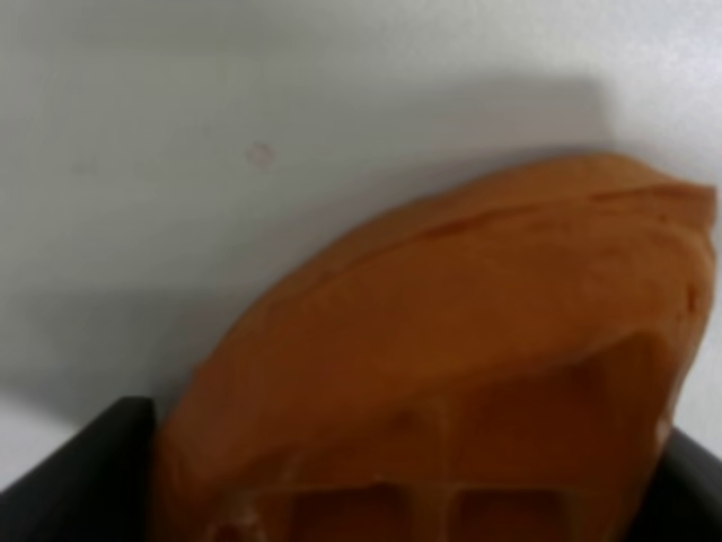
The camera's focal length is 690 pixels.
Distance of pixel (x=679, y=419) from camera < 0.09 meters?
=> no
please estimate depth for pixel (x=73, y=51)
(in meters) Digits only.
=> 0.087
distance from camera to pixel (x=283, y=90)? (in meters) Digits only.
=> 0.089
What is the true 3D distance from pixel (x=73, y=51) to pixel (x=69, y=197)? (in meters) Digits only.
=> 0.021
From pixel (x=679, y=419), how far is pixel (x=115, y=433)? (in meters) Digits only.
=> 0.090
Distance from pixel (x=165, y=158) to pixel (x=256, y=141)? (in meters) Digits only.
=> 0.013
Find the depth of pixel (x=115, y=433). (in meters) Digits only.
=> 0.099
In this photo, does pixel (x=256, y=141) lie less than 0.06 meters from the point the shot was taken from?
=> no
